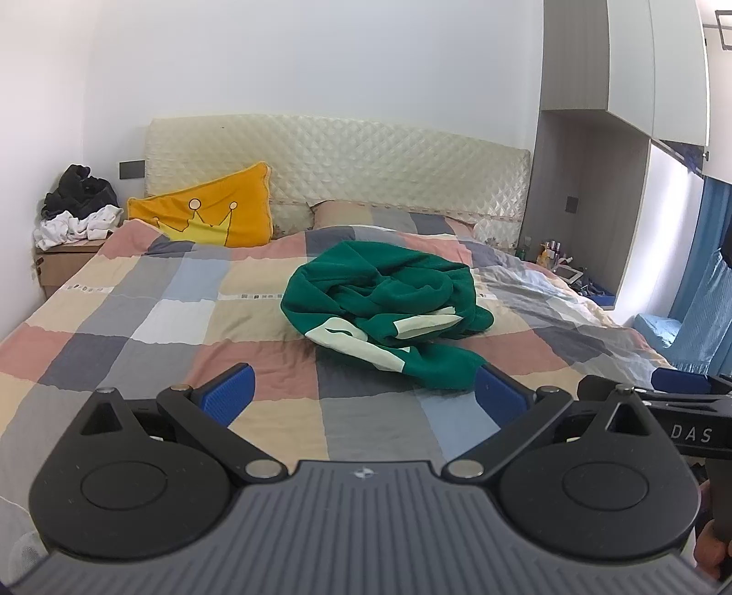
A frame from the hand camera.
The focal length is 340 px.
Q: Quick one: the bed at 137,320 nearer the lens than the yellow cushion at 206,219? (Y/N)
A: Y
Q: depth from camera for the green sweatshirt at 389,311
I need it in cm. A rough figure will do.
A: 65 centimetres
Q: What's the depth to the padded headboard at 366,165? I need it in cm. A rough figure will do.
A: 138 centimetres
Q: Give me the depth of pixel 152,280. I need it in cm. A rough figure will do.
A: 82 centimetres
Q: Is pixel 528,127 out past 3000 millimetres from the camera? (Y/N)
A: N
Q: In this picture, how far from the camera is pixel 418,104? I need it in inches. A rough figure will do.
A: 54 inches
